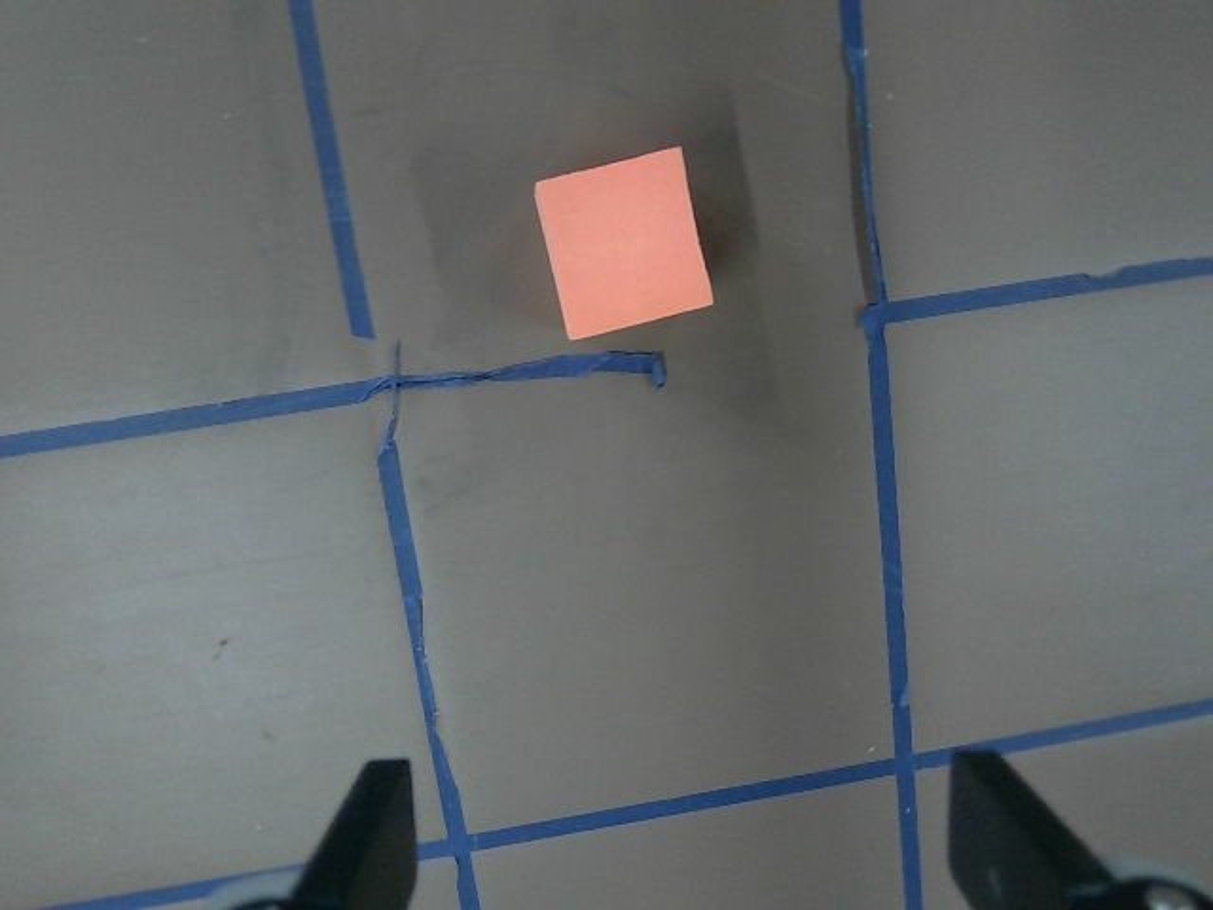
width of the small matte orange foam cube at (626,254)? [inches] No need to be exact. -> Around 2 in, I'd say.
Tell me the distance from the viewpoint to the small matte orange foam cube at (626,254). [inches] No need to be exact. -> That's 14 in.
